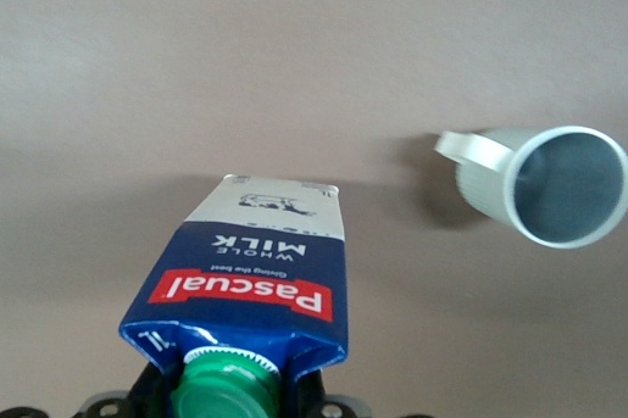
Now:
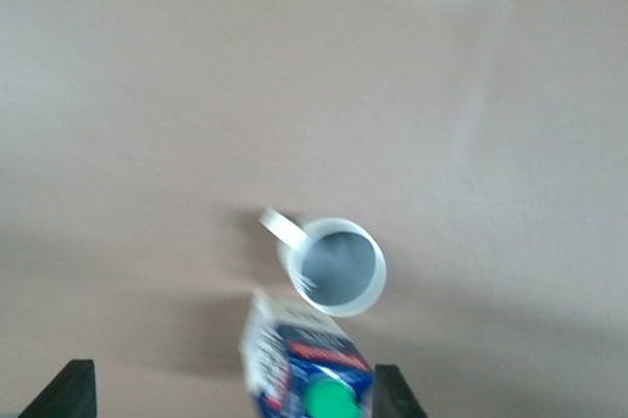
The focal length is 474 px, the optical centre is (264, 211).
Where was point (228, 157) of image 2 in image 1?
[376, 77]
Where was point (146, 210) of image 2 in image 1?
[287, 162]
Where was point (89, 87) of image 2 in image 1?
[192, 25]
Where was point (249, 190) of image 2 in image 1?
[408, 113]
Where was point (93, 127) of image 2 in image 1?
[206, 74]
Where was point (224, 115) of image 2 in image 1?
[363, 23]
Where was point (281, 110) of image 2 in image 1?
[434, 0]
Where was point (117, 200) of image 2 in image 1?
[251, 157]
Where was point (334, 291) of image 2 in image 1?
[547, 220]
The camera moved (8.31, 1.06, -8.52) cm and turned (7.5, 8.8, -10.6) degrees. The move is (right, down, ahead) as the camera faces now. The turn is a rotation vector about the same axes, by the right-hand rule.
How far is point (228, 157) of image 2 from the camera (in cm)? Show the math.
Same point in image 1: (376, 77)
Lens distortion: small
Without the rotation = (376, 77) rotated by (-7.5, -8.8, 10.6) degrees = (316, 159)
Shift in x = 316 - 228 = 88 px
Pixels from centre = 316 - 264 = 52 px
Depth = (focal length * move right - pixels from centre * move ahead) / shift = (474 * 8.31 - 52 * (-8.52)) / 88 = (3938.94 - (-443.04)) / 88 = 4381.98 / 88 = 49.8 cm
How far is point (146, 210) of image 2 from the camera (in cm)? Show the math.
Same point in image 1: (287, 162)
Lens distortion: small
Without the rotation = (287, 162) rotated by (-7.5, -8.8, 10.6) degrees = (217, 222)
Shift in x = 217 - 146 = 71 px
Pixels from centre = 217 - 264 = -47 px
Depth = (focal length * move right - pixels from centre * move ahead) / shift = (474 * 8.31 - (-47) * (-8.52)) / 71 = (3938.94 - 400.44) / 71 = 3538.5 / 71 = 49.8 cm
